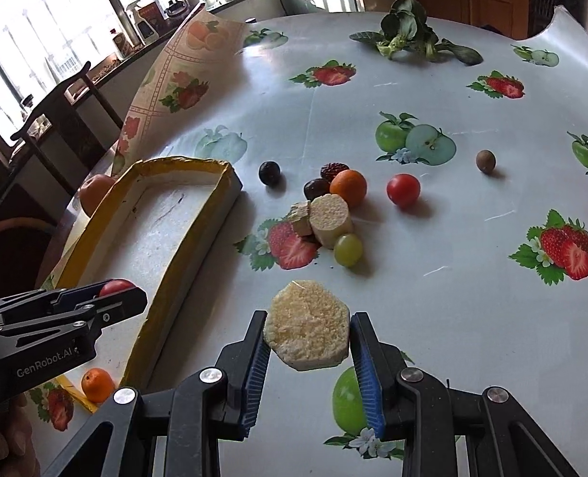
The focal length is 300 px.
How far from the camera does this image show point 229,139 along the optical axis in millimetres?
385

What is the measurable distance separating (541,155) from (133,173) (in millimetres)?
523

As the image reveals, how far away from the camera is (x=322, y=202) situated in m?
0.252

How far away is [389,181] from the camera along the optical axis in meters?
0.280

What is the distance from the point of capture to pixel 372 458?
143 millimetres

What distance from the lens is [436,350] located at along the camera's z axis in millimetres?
175

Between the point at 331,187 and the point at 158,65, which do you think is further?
the point at 158,65

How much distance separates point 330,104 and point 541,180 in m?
0.270

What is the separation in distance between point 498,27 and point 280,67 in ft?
7.124

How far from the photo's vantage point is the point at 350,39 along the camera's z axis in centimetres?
41.4

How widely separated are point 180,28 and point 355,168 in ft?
1.377

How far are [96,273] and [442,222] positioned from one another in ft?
1.365

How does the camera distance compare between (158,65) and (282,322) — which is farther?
(158,65)

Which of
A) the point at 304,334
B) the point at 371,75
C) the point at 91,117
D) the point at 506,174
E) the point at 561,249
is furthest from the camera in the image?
the point at 91,117

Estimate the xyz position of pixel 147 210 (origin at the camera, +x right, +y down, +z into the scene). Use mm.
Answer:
(-202, -39, 370)

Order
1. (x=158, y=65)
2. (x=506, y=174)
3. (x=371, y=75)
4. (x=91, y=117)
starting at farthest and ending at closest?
(x=91, y=117)
(x=158, y=65)
(x=371, y=75)
(x=506, y=174)

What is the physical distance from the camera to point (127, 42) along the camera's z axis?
99.5 cm

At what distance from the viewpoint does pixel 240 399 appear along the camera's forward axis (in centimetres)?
6.9

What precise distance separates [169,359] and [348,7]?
5.559 ft

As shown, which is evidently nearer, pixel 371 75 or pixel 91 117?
pixel 371 75

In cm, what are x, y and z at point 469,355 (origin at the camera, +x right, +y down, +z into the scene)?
(11.9, 8.0, 16.4)

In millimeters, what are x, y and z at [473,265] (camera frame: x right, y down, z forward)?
(141, 21, 202)

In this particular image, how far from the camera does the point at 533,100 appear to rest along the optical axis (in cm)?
27.0
